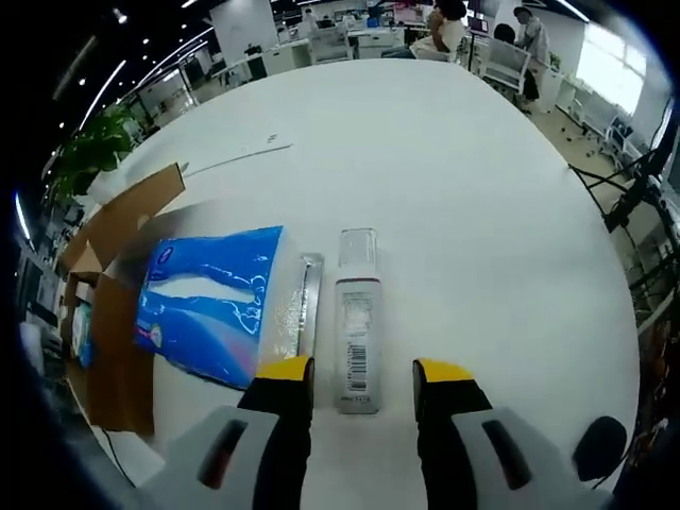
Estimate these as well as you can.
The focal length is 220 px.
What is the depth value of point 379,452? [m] Around 0.104 m.
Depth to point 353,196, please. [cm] Around 20.4 cm.
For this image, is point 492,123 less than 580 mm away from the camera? Yes.
